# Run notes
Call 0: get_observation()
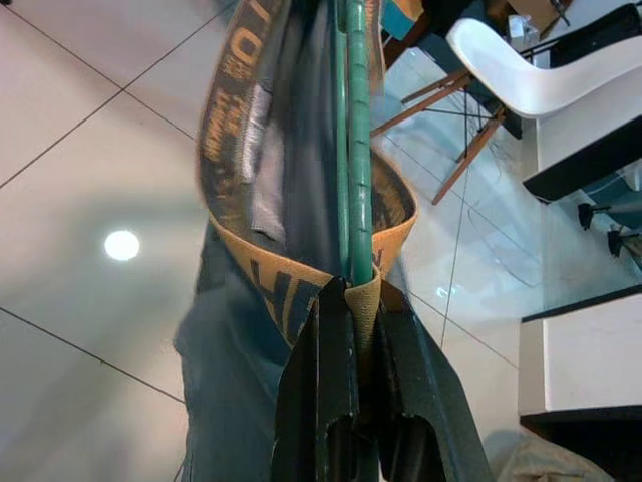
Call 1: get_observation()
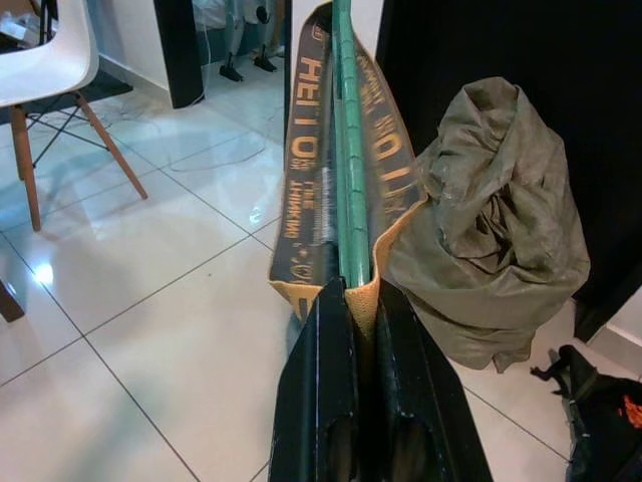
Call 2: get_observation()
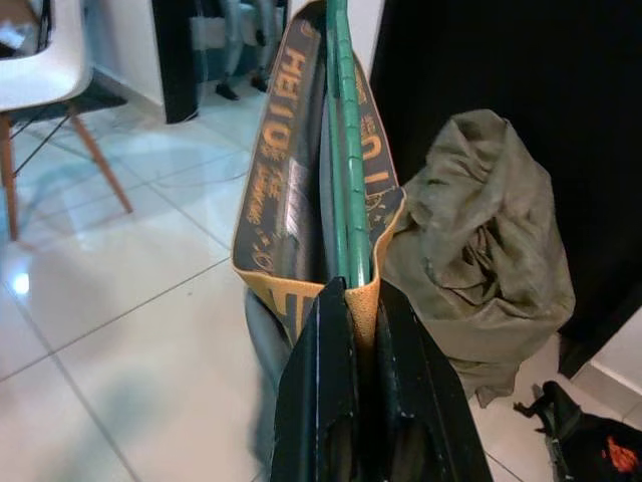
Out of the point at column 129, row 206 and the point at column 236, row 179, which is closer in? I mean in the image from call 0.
The point at column 236, row 179
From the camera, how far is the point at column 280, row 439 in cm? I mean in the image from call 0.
6.8 centimeters
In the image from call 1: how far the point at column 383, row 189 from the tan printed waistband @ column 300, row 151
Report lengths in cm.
4.0 centimeters
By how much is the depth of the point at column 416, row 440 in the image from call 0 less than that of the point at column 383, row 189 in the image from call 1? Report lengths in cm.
6.8 centimeters
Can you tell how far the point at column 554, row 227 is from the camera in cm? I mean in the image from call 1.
80.2 centimeters
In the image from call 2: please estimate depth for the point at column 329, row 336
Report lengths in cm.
7.4 centimeters
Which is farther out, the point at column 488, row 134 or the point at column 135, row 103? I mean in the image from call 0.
The point at column 488, row 134
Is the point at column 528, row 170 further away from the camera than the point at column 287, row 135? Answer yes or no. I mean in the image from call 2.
Yes
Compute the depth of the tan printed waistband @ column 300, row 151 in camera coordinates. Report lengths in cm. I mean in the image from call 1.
15.5 centimeters
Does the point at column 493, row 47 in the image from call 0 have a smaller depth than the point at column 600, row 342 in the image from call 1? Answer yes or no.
No
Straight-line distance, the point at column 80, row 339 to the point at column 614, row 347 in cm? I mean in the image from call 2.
129.5 centimeters
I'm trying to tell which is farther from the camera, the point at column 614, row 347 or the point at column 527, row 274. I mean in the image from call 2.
The point at column 614, row 347
